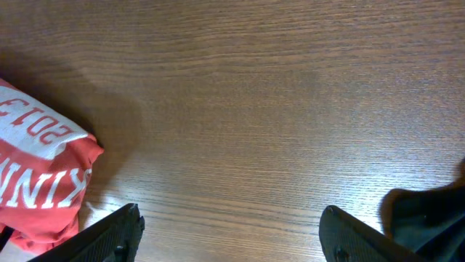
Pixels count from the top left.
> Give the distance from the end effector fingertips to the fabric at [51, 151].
8.8 in
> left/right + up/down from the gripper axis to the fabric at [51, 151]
left by 7.0 in, down by 1.8 in
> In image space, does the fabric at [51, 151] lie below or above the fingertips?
above
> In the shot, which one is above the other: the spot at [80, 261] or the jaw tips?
the jaw tips
